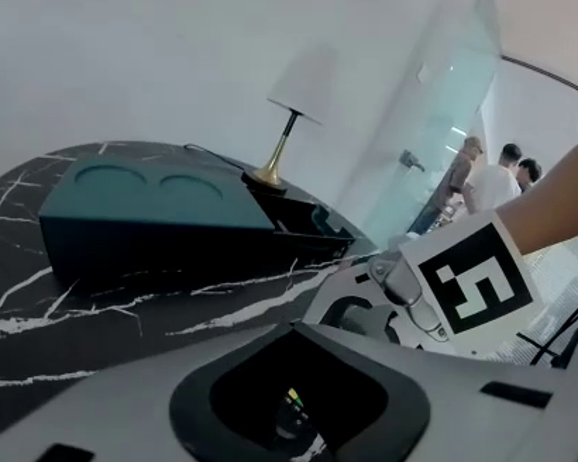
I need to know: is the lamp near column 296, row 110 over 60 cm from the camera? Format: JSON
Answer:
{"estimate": false}
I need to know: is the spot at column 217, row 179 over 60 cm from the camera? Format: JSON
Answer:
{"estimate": false}
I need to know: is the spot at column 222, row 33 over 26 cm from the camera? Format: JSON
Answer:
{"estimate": true}
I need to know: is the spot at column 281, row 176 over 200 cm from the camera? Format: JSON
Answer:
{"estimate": false}
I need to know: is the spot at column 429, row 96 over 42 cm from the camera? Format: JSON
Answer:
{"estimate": true}
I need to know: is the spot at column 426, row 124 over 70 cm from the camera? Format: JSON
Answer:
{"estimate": true}
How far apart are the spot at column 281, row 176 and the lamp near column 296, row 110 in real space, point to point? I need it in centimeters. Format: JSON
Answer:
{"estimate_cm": 40.6}
